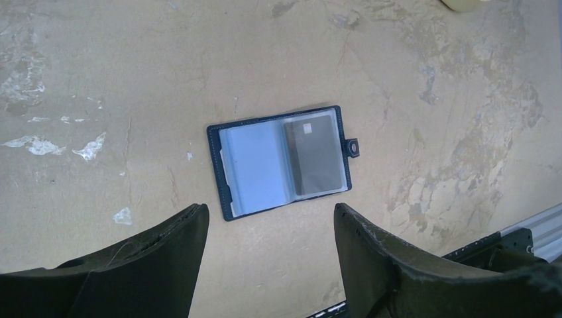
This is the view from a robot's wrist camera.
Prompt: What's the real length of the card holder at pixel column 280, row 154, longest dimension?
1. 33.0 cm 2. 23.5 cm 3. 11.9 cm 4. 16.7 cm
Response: 4

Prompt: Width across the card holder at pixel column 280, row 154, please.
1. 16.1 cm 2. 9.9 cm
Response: 2

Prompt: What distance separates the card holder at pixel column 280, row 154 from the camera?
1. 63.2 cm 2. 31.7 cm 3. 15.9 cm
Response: 2

